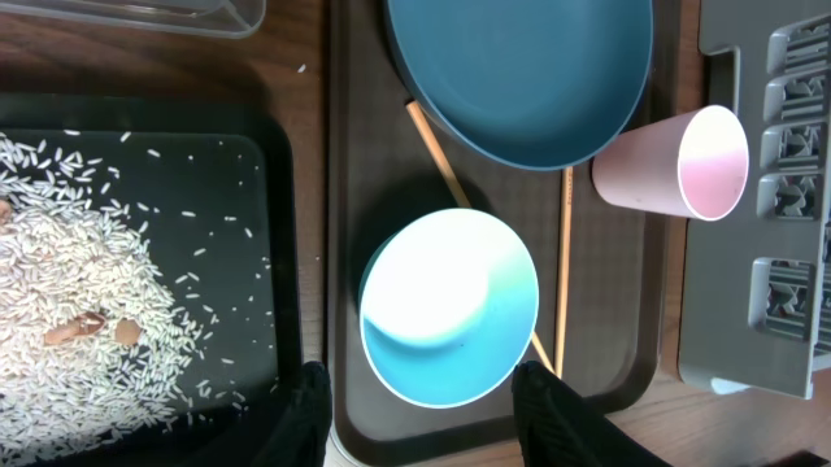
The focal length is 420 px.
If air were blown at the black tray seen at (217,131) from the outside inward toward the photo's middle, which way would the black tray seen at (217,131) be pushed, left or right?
Right.
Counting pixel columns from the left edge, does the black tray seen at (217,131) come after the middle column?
No.
